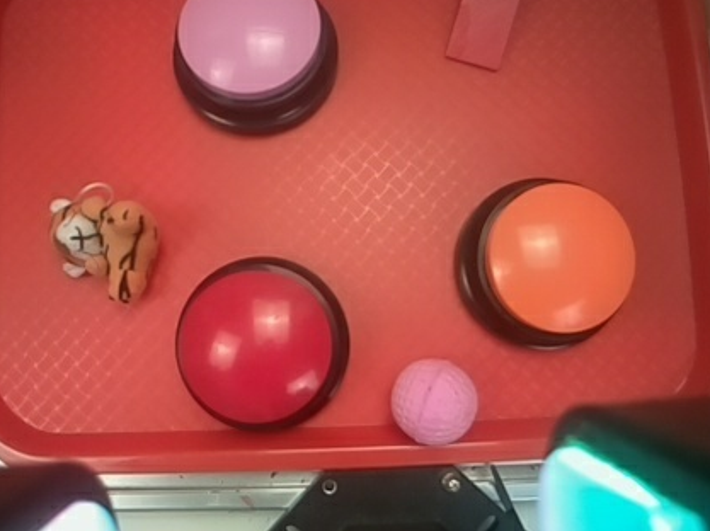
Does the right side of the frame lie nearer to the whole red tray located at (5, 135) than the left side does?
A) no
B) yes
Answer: A) no
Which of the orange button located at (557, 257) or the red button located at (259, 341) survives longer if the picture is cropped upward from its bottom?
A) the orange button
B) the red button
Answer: A) the orange button
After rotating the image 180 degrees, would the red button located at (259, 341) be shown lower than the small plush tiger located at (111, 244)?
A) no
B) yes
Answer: A) no
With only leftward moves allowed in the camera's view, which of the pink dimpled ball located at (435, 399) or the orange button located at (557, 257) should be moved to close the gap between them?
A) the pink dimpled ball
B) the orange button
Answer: B) the orange button
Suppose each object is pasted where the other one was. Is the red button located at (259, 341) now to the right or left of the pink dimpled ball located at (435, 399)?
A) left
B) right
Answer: B) right
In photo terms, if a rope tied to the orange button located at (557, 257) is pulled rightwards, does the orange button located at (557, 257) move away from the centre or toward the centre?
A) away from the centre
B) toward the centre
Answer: A) away from the centre
